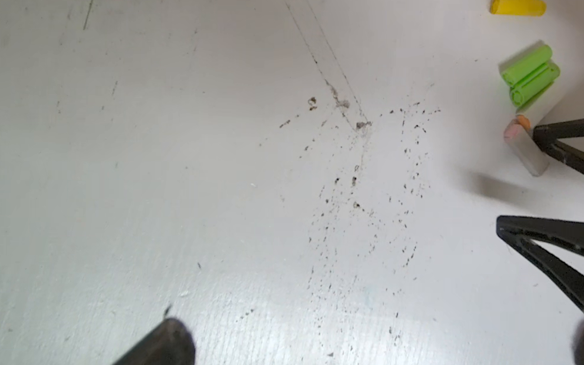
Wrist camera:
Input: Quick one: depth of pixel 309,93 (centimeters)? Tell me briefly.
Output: Along the camera's viewing axis, pixel 309,93 is 22.7 cm out.
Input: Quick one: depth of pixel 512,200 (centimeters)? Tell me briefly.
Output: Along the camera's viewing axis, pixel 512,200 is 25.4 cm out.
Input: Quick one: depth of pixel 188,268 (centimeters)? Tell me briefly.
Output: Along the camera's viewing axis, pixel 188,268 is 23.1 cm out.
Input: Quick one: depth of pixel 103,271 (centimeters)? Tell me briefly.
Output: Along the camera's viewing axis, pixel 103,271 is 22.6 cm out.
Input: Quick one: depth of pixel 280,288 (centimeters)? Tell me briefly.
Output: Along the camera's viewing axis, pixel 280,288 is 23.9 cm out.
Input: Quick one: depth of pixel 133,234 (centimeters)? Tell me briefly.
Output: Along the camera's viewing axis, pixel 133,234 is 22.5 cm out.
